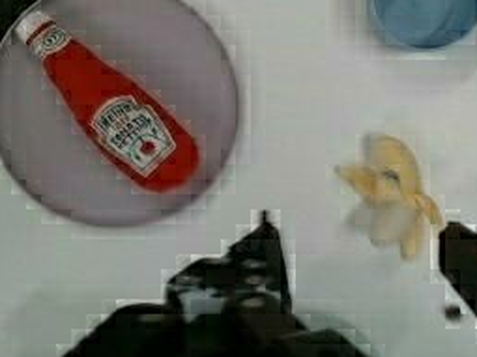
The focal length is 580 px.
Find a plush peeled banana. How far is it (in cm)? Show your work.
Pixel: (384, 180)
Edges: (369, 150), (418, 251)
Span in the image = √((418 − 369)² + (251 − 150)²) = 112 px
True span ≈ 11.3 cm
Depth = focal length × true span / span in the image = 580 × 11.3 / 112 = 58.5 cm
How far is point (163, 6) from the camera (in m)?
0.576
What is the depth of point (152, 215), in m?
0.572
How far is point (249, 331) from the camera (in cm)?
9.8
